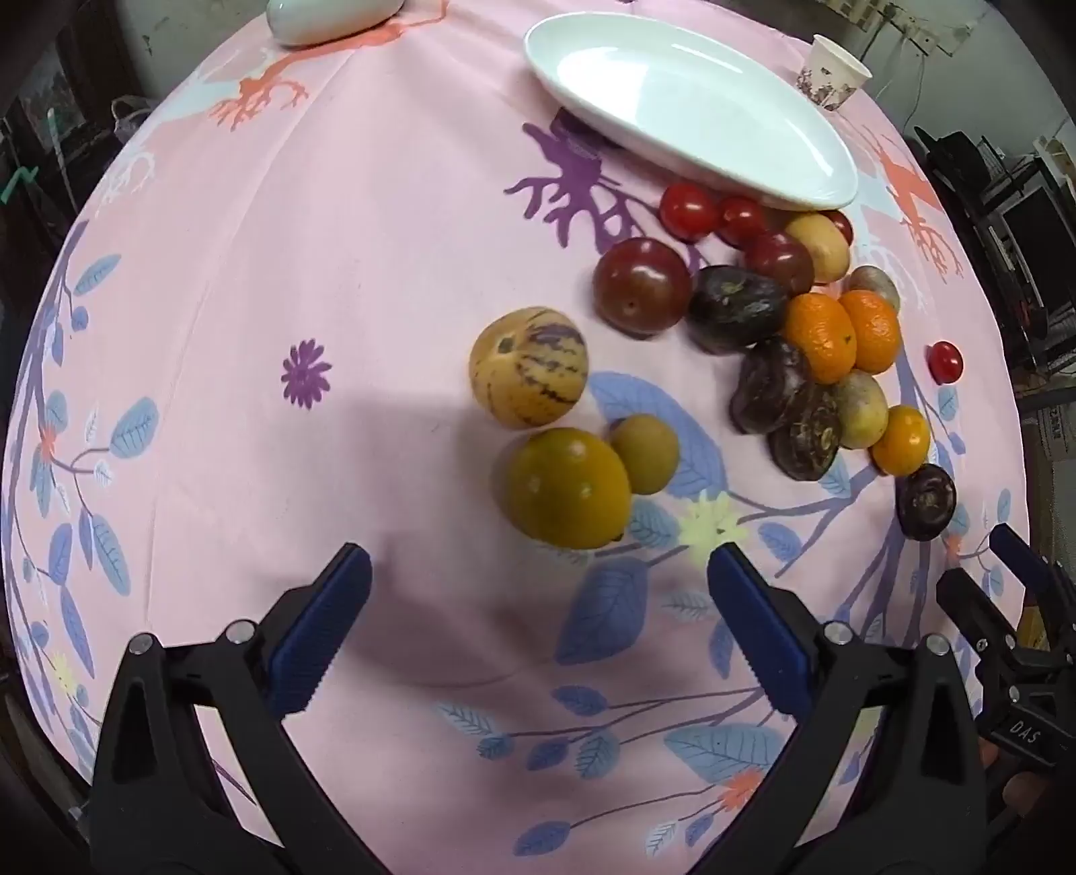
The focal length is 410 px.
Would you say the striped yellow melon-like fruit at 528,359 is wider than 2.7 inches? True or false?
False.

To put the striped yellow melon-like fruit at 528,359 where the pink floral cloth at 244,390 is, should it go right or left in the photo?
Left.

